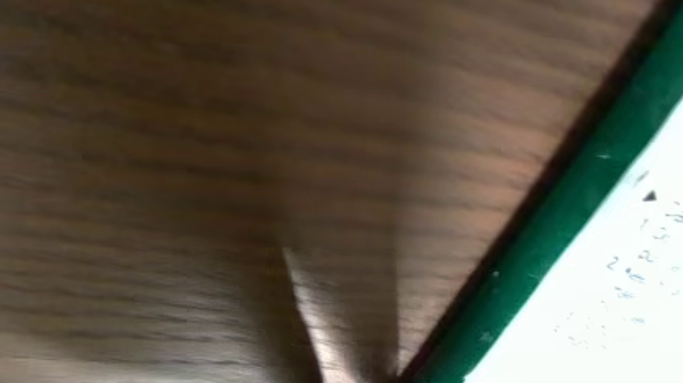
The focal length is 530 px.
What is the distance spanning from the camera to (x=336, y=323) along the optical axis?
0.084 m

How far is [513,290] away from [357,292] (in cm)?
2.7

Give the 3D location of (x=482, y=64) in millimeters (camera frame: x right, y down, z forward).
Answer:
(18, -16, 69)

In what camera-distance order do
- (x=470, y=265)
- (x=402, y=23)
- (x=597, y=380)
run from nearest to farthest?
(x=402, y=23)
(x=470, y=265)
(x=597, y=380)

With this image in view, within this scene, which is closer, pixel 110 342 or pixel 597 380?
pixel 110 342

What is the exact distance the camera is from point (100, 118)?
0.198 ft

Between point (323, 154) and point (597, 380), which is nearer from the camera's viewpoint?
point (323, 154)

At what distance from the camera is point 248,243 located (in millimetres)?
73

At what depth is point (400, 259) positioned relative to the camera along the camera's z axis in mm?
81

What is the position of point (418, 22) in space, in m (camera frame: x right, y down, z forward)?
(0.009, -0.020, 0.065)

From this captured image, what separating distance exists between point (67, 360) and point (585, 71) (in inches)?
3.28

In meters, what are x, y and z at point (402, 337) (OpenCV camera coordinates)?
(0.010, 0.025, 0.089)

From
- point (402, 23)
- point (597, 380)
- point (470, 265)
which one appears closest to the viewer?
point (402, 23)

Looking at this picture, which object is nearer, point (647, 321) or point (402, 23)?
point (402, 23)

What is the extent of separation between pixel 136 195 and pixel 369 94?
31mm

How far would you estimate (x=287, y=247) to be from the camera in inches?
2.95

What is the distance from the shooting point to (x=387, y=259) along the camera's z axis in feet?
0.264

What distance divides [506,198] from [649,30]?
0.030m

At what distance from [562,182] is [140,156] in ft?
0.201

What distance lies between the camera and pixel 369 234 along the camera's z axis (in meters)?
0.077

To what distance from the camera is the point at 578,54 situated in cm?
7.2

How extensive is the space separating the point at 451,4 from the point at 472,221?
3.2cm

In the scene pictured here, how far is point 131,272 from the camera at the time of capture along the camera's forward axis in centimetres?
7.1
